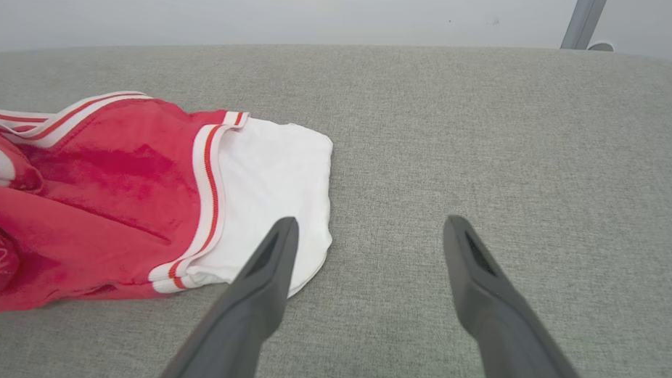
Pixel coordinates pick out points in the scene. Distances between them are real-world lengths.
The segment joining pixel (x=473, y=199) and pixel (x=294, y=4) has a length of 42.6 cm.
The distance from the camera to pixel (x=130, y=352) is 19.1 cm.
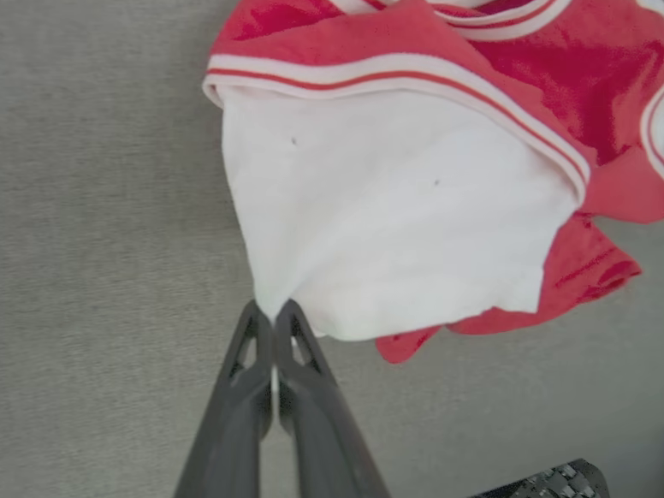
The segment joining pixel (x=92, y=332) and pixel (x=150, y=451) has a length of 6.9 cm.
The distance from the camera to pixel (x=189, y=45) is 19.5 cm.
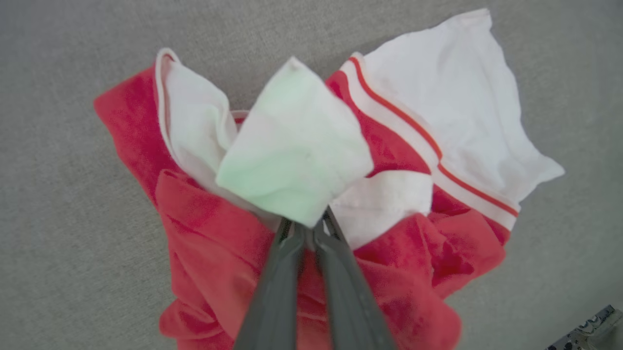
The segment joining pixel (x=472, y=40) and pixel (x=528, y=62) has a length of 5.2 cm.
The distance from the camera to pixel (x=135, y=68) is 15.0 cm.
